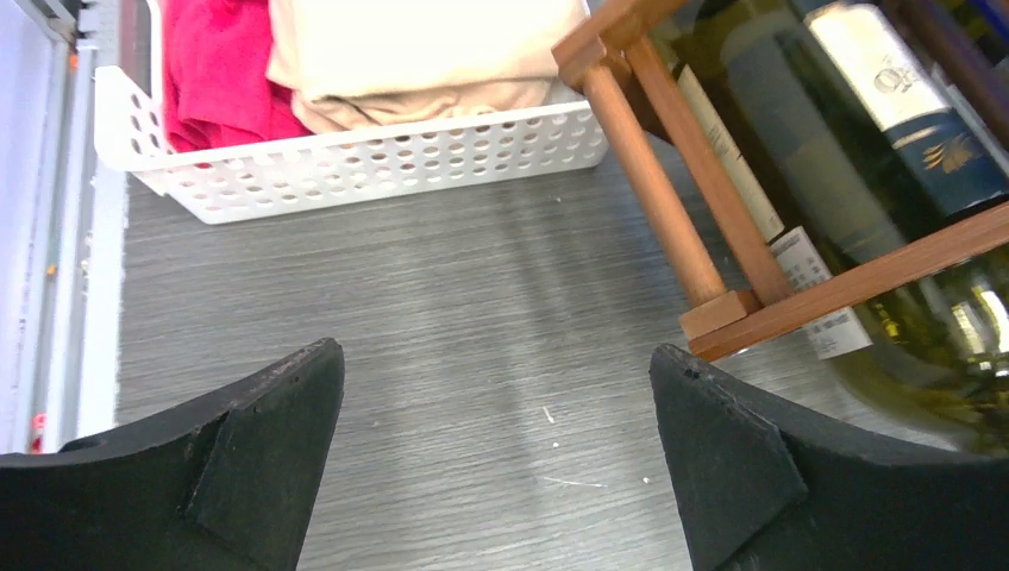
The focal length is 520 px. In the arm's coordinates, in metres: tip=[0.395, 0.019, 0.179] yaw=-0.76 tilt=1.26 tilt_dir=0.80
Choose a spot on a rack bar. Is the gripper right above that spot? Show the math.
Rack bar: pixel (666, 202)
Where the gripper would land: (485, 425)
Offset right in the picture ≈ 0.058 m
Offset up in the picture ≈ 0.054 m
Picture right, in the arm's axes = (cos(yaw), sin(yaw)) = (cos(-0.76), sin(-0.76)) = (0.725, -0.689)
Picture up, in the arm's axes = (-sin(yaw), cos(yaw)) = (0.689, 0.725)
Move = offset right × picture right + offset up × picture up = 0.058 × (0.725, -0.689) + 0.054 × (0.689, 0.725) = (0.079, -0.001) m
Target = tip + move = (0.395, 0.019) + (0.079, -0.001) = (0.474, 0.018) m
Length of the move = √(0.079² + (-0.001)²) = 0.079 m
Lined up (within 0.02 m)? 0.079 ≥ 0.02, so no
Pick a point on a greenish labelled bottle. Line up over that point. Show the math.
Greenish labelled bottle: pixel (833, 155)
Where the gripper would land: (485, 425)
Offset right in the picture ≈ 0.113 m
Offset up in the picture ≈ 0.067 m
Picture right, in the arm's axes = (cos(yaw), sin(yaw)) = (cos(-0.76), sin(-0.76)) = (0.725, -0.689)
Picture up, in the arm's axes = (-sin(yaw), cos(yaw)) = (0.689, 0.725)
Move = offset right × picture right + offset up × picture up = 0.113 × (0.725, -0.689) + 0.067 × (0.689, 0.725) = (0.128, -0.029) m
Target = tip + move = (0.395, 0.019) + (0.128, -0.029) = (0.523, -0.010) m
Length of the move = √(0.128² + (-0.029)²) = 0.131 m
Lined up before moving (within 0.02 m)? 0.131 ≥ 0.02, so no
